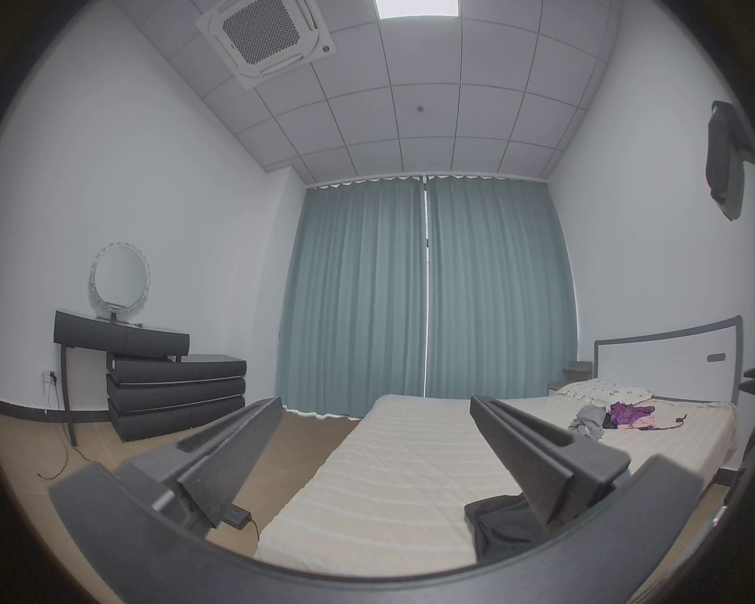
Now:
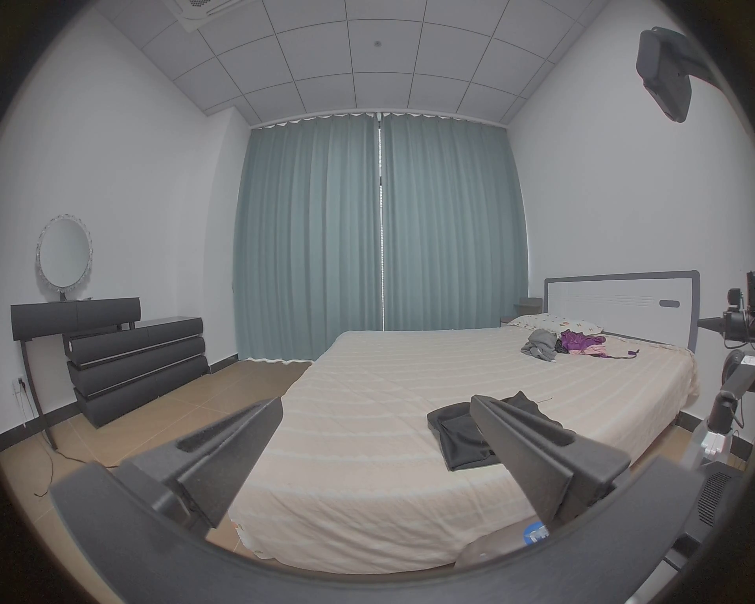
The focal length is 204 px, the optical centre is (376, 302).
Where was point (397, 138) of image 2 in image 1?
[442, 200]
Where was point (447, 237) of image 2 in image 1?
[494, 300]
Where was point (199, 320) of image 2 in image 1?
[244, 363]
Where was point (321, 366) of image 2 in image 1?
[360, 436]
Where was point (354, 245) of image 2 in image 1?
[400, 307]
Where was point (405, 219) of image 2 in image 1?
[451, 282]
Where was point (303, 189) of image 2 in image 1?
[353, 249]
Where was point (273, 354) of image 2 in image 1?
[308, 407]
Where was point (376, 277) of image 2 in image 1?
[421, 340]
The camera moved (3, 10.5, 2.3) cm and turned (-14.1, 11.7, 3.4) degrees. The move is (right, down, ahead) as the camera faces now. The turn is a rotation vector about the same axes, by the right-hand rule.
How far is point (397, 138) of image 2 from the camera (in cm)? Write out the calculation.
Match in image 1: (442, 200)
Lens distortion: too large to triangulate
Depth by eye: about 190.8 cm
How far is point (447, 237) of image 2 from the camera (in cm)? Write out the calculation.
Match in image 1: (494, 300)
Lens distortion: too large to triangulate
Depth by eye: about 195.3 cm
